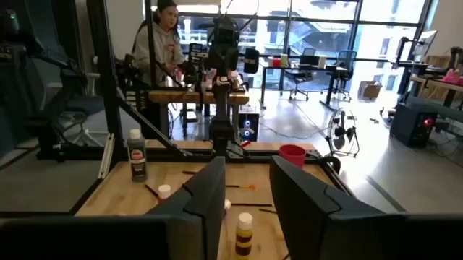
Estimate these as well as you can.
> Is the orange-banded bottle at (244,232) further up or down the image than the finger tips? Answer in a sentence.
In the image, the orange-banded bottle at (244,232) appears further down.
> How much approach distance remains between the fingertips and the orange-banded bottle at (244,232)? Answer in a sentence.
In the pointing direction, the distance still to close between the jaws and the orange-banded bottle at (244,232) is 258 millimeters.
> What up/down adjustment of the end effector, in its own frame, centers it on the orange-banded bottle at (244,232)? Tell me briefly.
It's 292 millimeters down.
